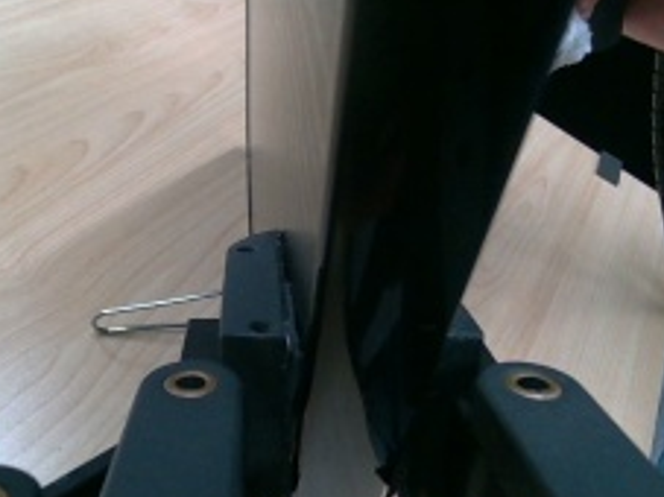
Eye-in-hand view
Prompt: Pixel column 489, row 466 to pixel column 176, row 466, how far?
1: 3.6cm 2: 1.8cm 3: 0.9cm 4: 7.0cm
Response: 1

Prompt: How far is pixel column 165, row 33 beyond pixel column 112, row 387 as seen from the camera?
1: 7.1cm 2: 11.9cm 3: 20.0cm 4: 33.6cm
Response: 3

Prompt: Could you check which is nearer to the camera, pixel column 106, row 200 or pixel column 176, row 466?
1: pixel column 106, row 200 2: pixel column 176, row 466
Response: 2

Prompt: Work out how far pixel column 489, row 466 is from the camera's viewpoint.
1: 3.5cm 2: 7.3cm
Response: 2

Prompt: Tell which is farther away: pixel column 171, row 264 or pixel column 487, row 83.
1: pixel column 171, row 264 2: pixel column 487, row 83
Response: 1

